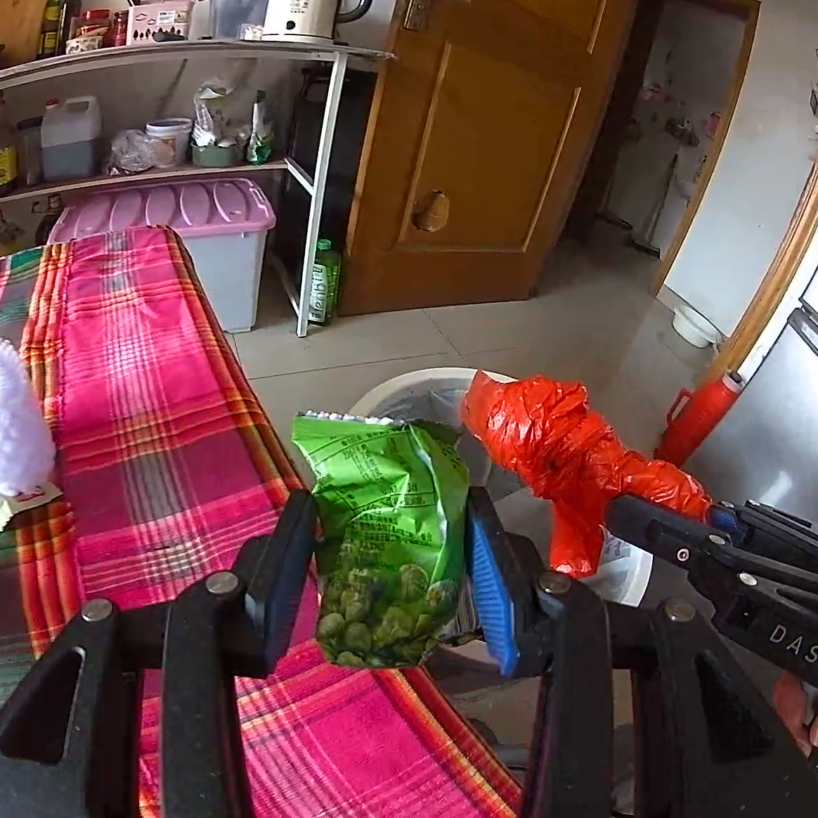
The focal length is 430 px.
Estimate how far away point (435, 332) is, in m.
1.272
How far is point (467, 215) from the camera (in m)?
1.170
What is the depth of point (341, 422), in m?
0.120
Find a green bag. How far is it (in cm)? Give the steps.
Position in the image: (390, 492)
Endpoints: (318, 540), (463, 540)
Span in pixels = 463 - 318 = 145 px
True span: about 3.6 cm
Distance from the camera = focal length * true span / span in pixels = 430 * 3.6 / 145 = 10.7 cm
